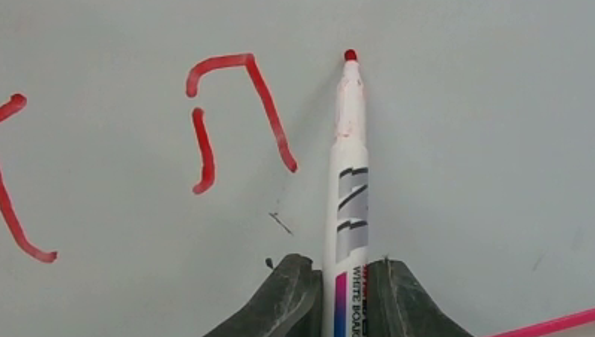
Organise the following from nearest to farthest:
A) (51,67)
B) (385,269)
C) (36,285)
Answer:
(385,269) < (51,67) < (36,285)

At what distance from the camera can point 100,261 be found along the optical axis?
19.0 centimetres

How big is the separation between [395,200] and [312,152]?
32mm

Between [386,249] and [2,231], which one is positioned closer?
[2,231]

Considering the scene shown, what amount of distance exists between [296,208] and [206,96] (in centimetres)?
4.3

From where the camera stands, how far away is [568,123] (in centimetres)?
20.1

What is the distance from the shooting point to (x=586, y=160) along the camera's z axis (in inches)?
8.20

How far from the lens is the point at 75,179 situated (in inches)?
7.06

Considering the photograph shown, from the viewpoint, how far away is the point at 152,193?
0.606 ft

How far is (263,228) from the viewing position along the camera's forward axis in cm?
19.5

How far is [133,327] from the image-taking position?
0.655ft

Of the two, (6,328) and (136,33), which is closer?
(136,33)

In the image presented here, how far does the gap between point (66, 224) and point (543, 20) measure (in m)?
0.148

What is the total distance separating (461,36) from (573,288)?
10.8 cm

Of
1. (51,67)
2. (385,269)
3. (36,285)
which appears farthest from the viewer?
(36,285)

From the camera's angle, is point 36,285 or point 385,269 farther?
point 36,285

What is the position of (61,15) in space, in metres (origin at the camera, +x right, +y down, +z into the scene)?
(-0.057, -0.037, 0.163)

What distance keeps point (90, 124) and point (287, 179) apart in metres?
0.055

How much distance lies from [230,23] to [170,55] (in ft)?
0.058

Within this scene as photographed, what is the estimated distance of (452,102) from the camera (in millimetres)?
191

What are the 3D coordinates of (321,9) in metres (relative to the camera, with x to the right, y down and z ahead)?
(0.007, -0.042, 0.174)

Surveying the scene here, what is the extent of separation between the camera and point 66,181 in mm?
179

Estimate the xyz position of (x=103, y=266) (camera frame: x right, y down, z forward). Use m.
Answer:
(-0.055, 0.028, 0.190)
